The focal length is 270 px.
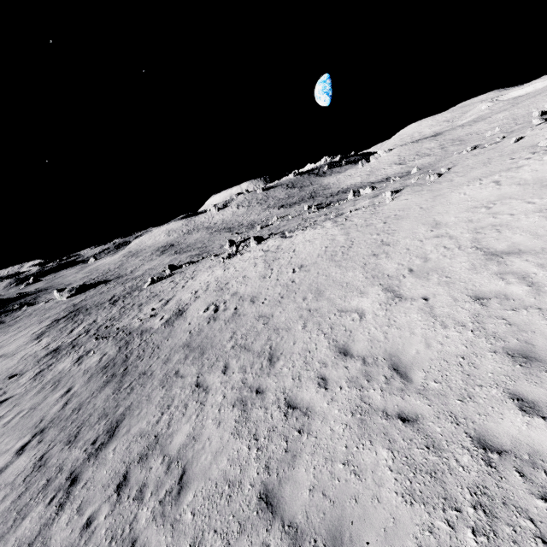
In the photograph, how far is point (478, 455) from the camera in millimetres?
4516

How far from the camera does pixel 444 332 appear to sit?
7039 millimetres

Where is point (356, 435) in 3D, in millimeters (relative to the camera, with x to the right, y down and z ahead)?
(1736, 3375, 5699)

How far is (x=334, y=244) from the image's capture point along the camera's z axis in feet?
55.4

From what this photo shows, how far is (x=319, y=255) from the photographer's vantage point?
54.5ft

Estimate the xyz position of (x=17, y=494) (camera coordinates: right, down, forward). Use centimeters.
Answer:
(-770, 665, 823)

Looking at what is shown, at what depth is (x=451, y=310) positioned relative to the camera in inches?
297

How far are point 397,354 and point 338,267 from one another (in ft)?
22.9

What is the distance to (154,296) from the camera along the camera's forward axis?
98.0ft

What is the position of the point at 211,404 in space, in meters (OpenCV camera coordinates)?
(-1.94, 4.11, 8.56)

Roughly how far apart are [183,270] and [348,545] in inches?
1576

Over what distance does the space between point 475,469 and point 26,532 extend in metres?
10.3

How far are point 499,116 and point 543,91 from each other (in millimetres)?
10919

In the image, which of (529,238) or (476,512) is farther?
(529,238)

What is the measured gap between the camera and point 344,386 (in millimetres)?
6961

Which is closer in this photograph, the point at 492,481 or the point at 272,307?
the point at 492,481

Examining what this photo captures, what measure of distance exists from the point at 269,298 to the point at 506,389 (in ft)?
33.3

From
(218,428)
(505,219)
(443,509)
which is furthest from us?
(505,219)

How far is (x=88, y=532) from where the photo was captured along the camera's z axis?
20.4ft

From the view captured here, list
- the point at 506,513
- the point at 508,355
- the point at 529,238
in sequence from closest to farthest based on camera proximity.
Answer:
the point at 506,513
the point at 508,355
the point at 529,238

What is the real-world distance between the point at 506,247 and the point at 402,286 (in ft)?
10.6

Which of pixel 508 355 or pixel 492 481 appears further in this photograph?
pixel 508 355

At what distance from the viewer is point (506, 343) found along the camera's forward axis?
5969mm
